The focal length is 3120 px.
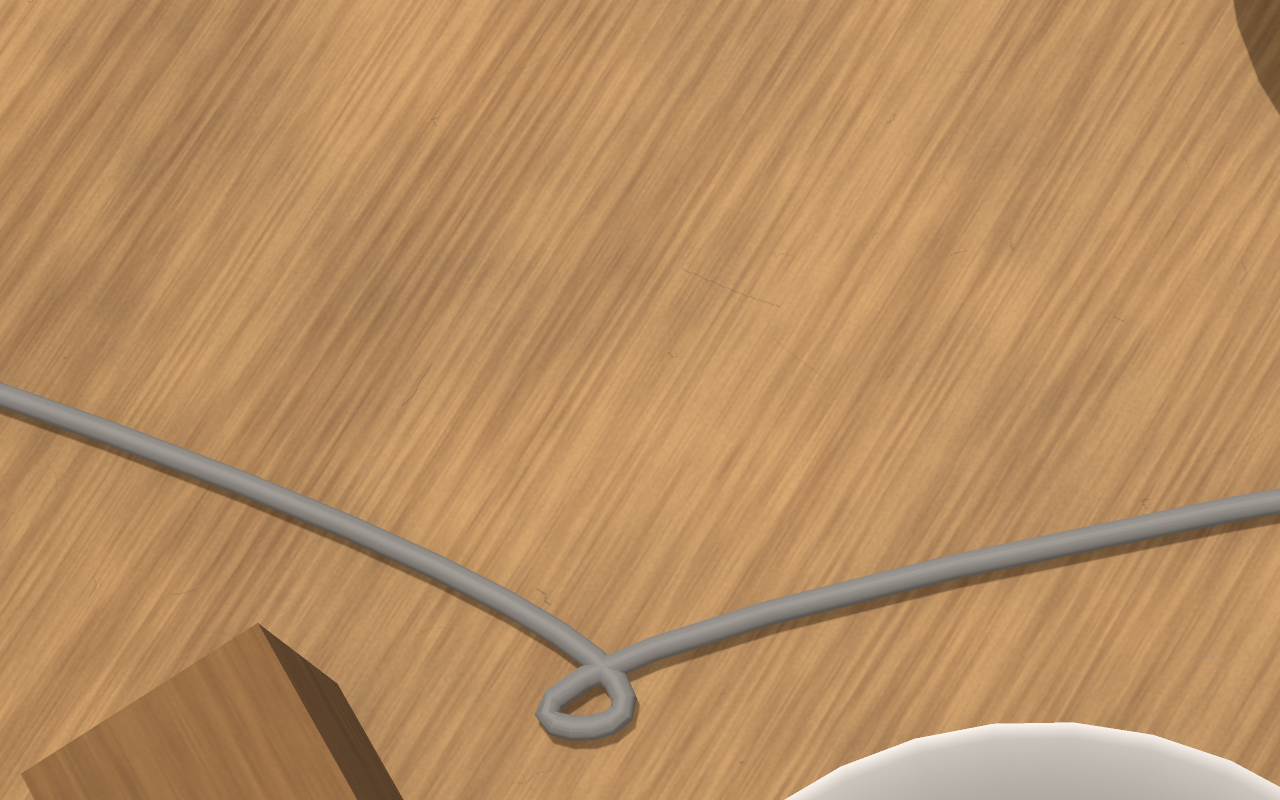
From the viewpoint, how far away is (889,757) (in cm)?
57.0

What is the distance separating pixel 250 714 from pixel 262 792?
15 millimetres

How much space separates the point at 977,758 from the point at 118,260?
21.1 centimetres

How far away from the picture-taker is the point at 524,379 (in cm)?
62.5

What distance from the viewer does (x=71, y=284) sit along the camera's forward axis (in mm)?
651

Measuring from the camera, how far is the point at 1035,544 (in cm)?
58.9

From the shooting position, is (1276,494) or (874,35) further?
(874,35)

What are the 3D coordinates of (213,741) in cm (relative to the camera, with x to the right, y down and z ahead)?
(-7.6, 6.1, 56.0)

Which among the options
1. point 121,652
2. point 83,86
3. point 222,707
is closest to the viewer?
point 222,707

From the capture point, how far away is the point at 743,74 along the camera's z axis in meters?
0.636

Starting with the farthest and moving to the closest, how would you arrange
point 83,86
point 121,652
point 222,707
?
point 83,86
point 121,652
point 222,707

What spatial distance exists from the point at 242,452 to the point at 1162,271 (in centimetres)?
18.7

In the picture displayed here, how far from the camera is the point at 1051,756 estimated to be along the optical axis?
1.855 ft

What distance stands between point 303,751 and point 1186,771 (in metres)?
0.158

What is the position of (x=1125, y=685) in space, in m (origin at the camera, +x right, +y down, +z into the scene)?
(0.091, 0.053, 0.582)

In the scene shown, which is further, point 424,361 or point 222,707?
point 424,361

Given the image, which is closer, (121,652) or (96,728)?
(96,728)

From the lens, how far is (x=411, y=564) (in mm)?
613

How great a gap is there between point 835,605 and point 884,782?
1.57 inches

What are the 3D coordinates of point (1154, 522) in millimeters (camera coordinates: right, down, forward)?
(96, 23, 586)

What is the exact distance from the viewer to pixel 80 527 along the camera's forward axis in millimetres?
634

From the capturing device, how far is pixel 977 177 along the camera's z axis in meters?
0.619

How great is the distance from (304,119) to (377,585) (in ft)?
0.338
